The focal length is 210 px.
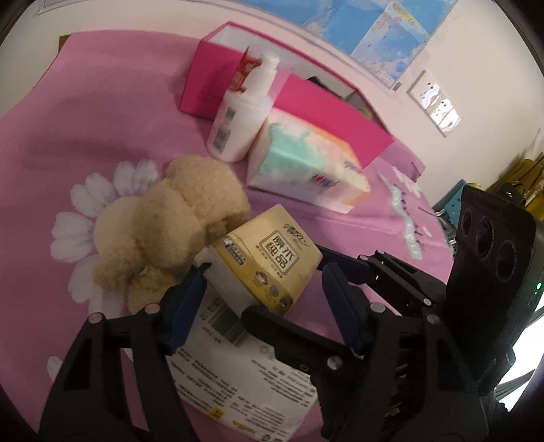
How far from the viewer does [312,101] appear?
20.6 centimetres

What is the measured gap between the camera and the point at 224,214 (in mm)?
130

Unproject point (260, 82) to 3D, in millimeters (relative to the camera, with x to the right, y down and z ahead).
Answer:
(-3, -108, 147)

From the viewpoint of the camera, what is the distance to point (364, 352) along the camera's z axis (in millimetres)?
62

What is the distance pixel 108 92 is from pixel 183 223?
0.813ft

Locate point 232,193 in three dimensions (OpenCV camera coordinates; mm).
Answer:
(-21, -14, 136)

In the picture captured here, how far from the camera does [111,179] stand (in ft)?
0.454

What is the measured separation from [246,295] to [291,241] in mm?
52

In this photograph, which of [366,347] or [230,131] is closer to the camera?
[366,347]

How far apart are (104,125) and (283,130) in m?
0.189

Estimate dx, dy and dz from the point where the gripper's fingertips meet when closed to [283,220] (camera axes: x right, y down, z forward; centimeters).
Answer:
(1.3, -3.1, 1.4)

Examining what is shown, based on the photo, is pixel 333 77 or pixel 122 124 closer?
pixel 122 124

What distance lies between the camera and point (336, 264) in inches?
4.52

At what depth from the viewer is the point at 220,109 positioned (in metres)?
0.171

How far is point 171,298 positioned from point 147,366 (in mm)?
43

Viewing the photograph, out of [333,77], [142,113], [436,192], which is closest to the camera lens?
[142,113]

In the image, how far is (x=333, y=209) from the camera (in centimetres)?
23.0

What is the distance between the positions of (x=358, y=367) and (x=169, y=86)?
35.6cm

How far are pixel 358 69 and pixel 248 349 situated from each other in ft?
1.617

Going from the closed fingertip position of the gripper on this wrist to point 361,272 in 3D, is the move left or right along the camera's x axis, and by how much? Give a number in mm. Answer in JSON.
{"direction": "right", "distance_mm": 73}

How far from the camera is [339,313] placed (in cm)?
8.8

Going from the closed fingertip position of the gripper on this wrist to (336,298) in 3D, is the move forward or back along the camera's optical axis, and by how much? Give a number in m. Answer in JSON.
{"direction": "back", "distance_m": 0.036}

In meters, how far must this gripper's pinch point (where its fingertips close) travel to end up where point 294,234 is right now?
0.032

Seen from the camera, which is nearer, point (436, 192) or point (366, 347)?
point (366, 347)

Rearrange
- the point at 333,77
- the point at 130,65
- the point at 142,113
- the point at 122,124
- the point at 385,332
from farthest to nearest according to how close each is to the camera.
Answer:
the point at 333,77
the point at 130,65
the point at 142,113
the point at 122,124
the point at 385,332

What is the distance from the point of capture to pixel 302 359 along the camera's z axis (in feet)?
0.227

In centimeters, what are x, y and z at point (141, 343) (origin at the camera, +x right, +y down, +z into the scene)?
(-4.4, 4.7, 5.5)
